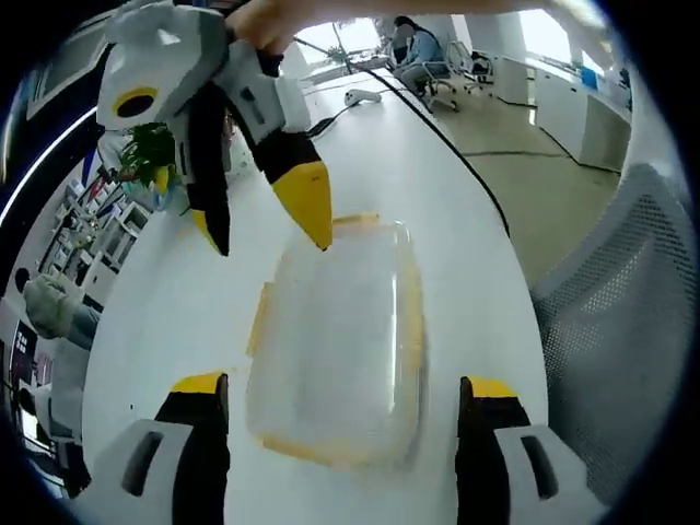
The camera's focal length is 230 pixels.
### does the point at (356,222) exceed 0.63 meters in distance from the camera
nope

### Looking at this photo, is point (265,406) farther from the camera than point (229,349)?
nope

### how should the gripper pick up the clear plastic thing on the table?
Grip it gently by the rim so the thin plastic doesn't bend or slip.

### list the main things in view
clear container, gripper jaws, table, plants, chairs, people

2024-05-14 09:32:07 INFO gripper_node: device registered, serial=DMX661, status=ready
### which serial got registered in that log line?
The registered serial is DMX661.

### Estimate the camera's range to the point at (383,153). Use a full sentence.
The distance from the camera to the point at (383,153) is 0.369 meters.

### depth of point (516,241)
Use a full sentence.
Seen from the camera, point (516,241) lies at a depth of 1.026 meters.

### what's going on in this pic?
A fisheye view of an office shows yellow-tipped grippers around a clear plastic container on a white table, with people seated and standing in the background.

